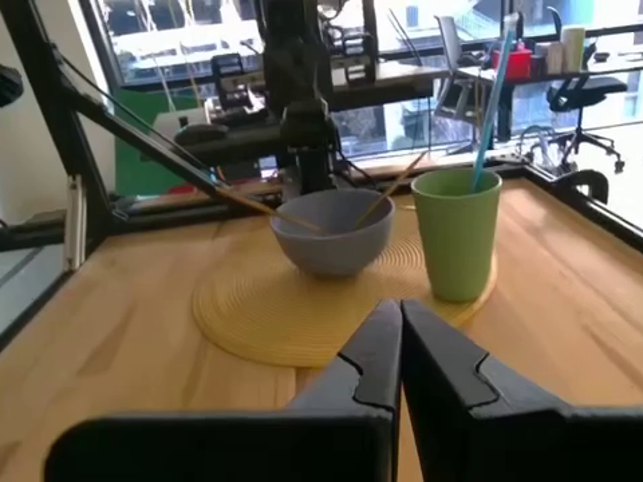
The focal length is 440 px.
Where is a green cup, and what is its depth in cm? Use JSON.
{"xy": [457, 212], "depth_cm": 38.9}
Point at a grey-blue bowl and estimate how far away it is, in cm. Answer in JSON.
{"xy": [335, 253], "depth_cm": 47.1}
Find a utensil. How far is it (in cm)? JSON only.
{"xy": [379, 200], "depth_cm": 53.6}
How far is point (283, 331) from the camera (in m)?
0.433
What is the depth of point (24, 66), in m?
0.587
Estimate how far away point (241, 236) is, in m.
0.657
